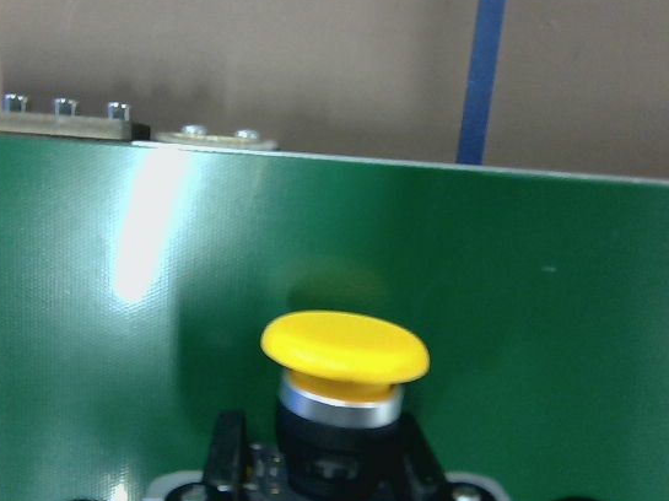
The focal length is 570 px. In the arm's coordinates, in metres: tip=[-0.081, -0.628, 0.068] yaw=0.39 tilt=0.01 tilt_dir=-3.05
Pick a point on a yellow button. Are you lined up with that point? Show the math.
Yellow button: pixel (345, 348)
Spot straight below the gripper: (323, 444)
Offset right in the picture ~ 0.005 m
Offset up in the picture ~ 0.034 m
Picture right, in the arm's axes = (cos(yaw), sin(yaw)) = (cos(0.39), sin(0.39)) = (0.925, 0.380)
Picture up, in the arm's axes = (-sin(yaw), cos(yaw)) = (-0.380, 0.925)
Move = offset right * picture right + offset up * picture up = 0.005 * (0.925, 0.380) + 0.034 * (-0.380, 0.925) = (-0.008, 0.033) m
New position = tip + move = (-0.081, -0.628) + (-0.008, 0.033) = (-0.089, -0.595) m
Length of the move = sqrt((-0.008)**2 + 0.033**2) = 0.034 m
Lined up (within 0.02 m)? 0.034 >= 0.02, so no
